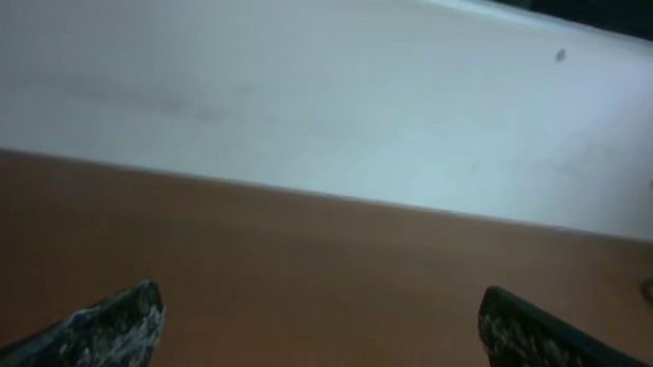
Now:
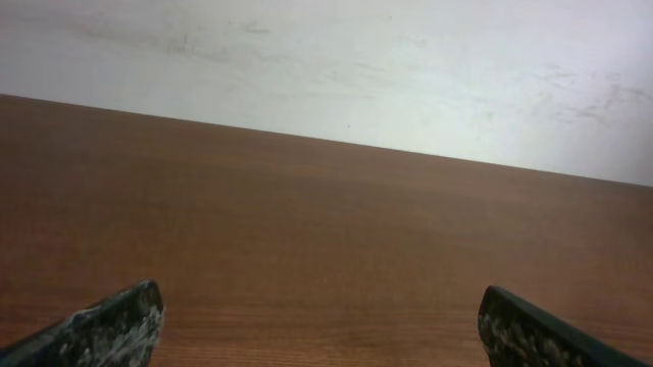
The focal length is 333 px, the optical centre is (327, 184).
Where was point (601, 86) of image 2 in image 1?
[577, 143]
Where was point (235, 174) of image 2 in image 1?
[224, 233]
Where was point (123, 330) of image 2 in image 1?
on the gripper
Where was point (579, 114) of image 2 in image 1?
[558, 169]
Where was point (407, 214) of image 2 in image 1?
[396, 273]
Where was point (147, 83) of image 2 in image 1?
[141, 139]
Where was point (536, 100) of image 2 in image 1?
[517, 156]
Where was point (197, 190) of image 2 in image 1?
[185, 250]
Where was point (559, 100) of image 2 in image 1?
[539, 156]
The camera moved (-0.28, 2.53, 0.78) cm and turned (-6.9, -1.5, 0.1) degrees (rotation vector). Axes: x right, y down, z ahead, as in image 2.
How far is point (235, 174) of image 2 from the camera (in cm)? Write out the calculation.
In image 1: (224, 233)
Lens distortion: small
With the camera's turn undone = (224, 233) rotated by (6.9, 1.5, -0.1) degrees = (235, 192)
Disparity in y = 192 − 174 = 18 px
Pixels from centre = 192 − 184 = 8 px
Depth = (focal length × move down − pixels from centre × move ahead) ÷ disparity = (333 × 2.53 − 8 × 0.78) ÷ 18 = (842.49 − 6.24) ÷ 18 = 836.25 ÷ 18 = 46.5 cm
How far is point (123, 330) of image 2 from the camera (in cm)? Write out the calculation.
In image 1: it moves with the camera, so can't triangulate
Estimated depth ≈ 7.6 cm
